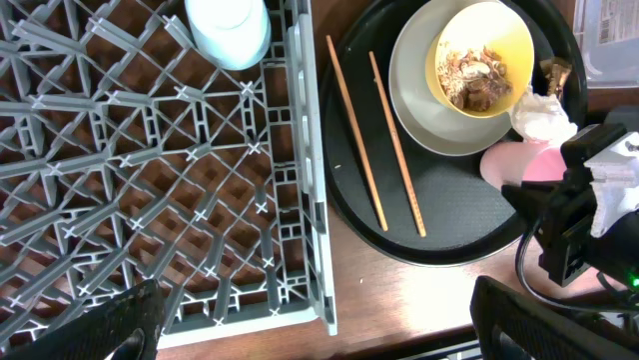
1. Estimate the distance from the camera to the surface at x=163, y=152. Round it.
~0.34 meters
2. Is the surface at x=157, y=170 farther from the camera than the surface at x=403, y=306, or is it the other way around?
The surface at x=403, y=306
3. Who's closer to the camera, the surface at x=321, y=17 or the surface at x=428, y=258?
The surface at x=321, y=17
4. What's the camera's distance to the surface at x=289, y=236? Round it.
~0.39 meters
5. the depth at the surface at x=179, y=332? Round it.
~0.36 meters
